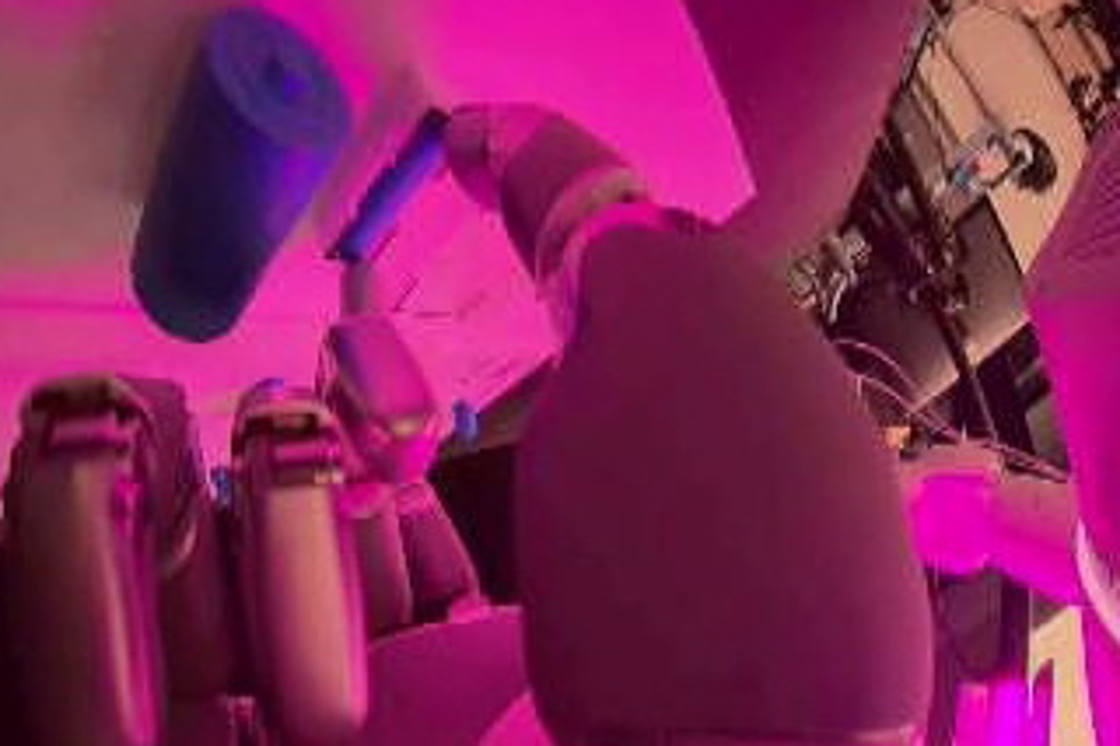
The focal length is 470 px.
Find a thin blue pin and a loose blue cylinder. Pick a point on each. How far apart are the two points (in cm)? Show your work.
Thin blue pin: at (390, 183), depth: about 12.8 cm
Loose blue cylinder: at (243, 169), depth: about 7.8 cm
Gap in the image plane: about 2.0 cm
Depth gap = 12.8 - 7.8 = 5.0 cm
Total distance = sqrt(gap in the image plane^2 + depth gap^2) = sqrt(2.0^2 + 5.0^2) = 5.4 cm
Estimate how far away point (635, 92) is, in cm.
16.3
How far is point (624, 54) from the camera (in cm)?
14.5
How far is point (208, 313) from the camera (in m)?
0.100
